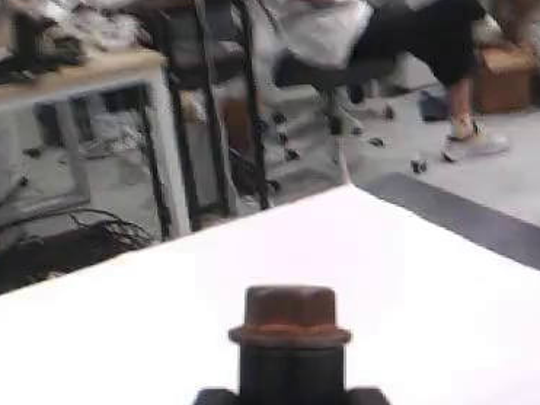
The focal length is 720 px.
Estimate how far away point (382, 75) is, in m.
2.399
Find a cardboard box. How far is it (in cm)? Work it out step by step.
Location: (507, 69)
Endpoints: (500, 113), (511, 45)
Size in the image = sqrt((511 - 500)^2 + (113 - 45)^2) = 69 px
Actual size ≈ 28.1 cm
Distance = focal length * actual size / size in the image = 720 * 28.1 / 69 = 293.2 cm
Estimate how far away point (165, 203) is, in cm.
227.2
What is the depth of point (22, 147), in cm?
325.2
